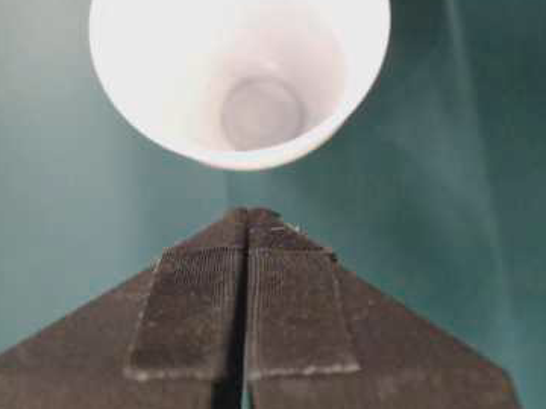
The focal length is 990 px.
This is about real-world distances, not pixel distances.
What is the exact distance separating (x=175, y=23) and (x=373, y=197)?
85mm

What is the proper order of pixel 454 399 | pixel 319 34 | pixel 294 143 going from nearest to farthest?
pixel 454 399, pixel 294 143, pixel 319 34

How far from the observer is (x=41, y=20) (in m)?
0.347

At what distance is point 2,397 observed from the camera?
85 millimetres

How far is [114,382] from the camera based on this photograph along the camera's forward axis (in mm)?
87

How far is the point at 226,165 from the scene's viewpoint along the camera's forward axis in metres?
0.259

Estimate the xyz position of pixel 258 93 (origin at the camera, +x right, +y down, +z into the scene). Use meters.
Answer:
(-0.005, -0.038, 0.335)

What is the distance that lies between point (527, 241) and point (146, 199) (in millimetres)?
124

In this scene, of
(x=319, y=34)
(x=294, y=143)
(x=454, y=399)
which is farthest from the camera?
(x=319, y=34)

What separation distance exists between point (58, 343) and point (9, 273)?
0.238 m

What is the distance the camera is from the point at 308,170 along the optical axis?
1.069 ft

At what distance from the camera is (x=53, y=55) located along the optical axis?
1.126 ft

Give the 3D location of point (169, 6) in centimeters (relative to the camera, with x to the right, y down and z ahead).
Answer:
(-3.1, -5.8, 29.3)

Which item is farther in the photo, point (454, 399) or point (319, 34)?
point (319, 34)

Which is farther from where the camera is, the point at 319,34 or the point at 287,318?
the point at 319,34

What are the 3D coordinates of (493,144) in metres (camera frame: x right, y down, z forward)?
(0.072, -0.020, 0.323)

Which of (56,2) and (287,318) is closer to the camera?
(287,318)

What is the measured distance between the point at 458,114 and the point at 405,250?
0.050 meters

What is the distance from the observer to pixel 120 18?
0.271m

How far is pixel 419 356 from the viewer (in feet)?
0.300

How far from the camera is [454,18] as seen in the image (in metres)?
0.336

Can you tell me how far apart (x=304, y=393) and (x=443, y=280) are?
23.3 cm

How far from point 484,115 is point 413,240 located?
1.91 inches
